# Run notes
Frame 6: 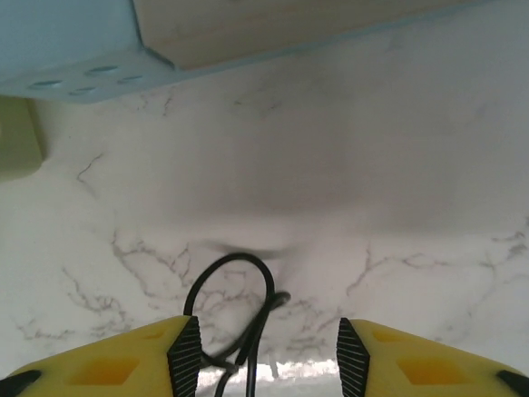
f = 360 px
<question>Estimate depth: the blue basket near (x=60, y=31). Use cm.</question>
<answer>3.9 centimetres</answer>
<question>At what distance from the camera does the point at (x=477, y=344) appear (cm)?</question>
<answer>12.4 centimetres</answer>
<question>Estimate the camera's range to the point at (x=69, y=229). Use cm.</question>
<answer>13.5 centimetres</answer>
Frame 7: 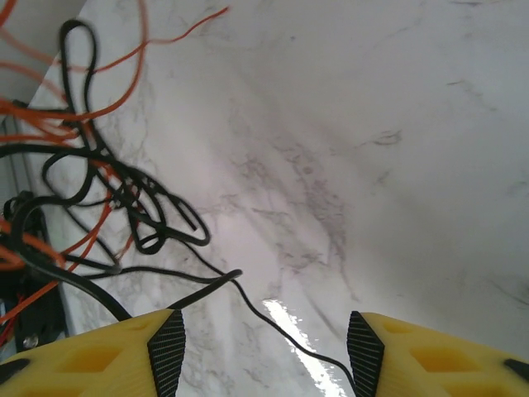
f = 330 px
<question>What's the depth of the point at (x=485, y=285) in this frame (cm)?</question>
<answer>12.4 centimetres</answer>
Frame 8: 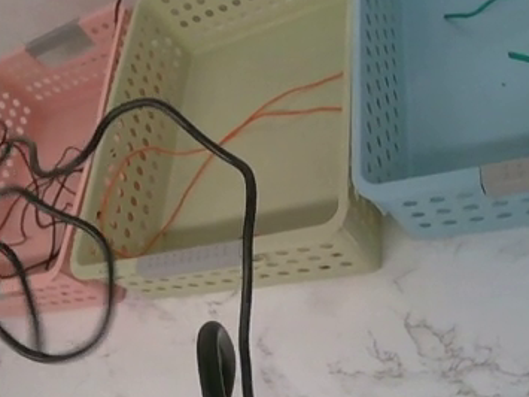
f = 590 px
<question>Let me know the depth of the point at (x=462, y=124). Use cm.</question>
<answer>40.7 centimetres</answer>
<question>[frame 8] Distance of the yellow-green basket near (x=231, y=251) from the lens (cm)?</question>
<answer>34.5 centimetres</answer>
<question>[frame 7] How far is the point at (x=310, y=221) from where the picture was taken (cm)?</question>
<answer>17.2 centimetres</answer>
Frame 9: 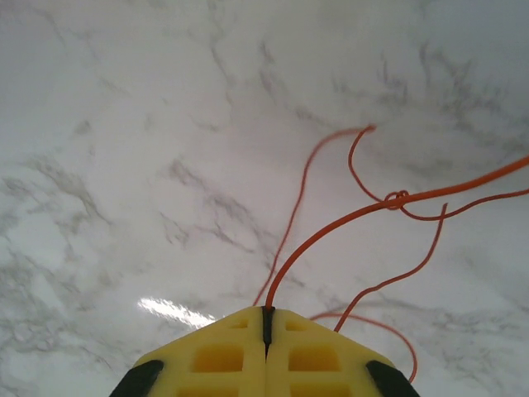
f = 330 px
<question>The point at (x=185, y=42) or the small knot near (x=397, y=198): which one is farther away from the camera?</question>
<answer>the point at (x=185, y=42)</answer>
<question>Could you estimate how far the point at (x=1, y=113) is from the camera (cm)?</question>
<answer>26.8 centimetres</answer>
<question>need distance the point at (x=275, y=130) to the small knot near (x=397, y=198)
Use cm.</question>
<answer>9.0 centimetres</answer>
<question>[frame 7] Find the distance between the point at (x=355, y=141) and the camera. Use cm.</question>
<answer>16.8 centimetres</answer>
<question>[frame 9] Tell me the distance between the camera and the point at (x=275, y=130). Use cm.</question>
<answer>21.8 centimetres</answer>
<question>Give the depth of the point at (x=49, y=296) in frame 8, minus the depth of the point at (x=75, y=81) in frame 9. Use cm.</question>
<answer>21.9 centimetres</answer>
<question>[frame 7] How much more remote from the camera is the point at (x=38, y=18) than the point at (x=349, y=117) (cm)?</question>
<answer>28.7 centimetres</answer>
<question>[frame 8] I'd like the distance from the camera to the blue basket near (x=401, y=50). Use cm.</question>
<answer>45.8 centimetres</answer>
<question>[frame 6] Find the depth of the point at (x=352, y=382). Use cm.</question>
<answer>8.1 centimetres</answer>
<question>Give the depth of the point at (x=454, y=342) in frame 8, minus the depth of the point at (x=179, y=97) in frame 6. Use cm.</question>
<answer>22.1 centimetres</answer>
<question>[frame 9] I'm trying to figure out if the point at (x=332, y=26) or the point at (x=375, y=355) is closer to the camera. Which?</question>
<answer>the point at (x=375, y=355)</answer>
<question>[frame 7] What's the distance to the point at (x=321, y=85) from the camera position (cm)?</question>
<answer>18.7 centimetres</answer>
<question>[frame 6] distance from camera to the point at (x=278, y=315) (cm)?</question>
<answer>13.1 centimetres</answer>
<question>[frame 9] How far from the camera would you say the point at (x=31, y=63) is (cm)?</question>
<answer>26.1 centimetres</answer>
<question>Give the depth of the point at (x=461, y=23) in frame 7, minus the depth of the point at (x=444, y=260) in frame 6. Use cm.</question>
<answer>2.9 centimetres</answer>
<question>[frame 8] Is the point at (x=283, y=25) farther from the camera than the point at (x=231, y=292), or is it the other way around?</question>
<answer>the point at (x=283, y=25)</answer>
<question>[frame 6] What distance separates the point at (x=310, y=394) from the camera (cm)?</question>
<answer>13.4 centimetres</answer>
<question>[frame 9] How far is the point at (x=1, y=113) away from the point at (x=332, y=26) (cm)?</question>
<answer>27.1 centimetres</answer>
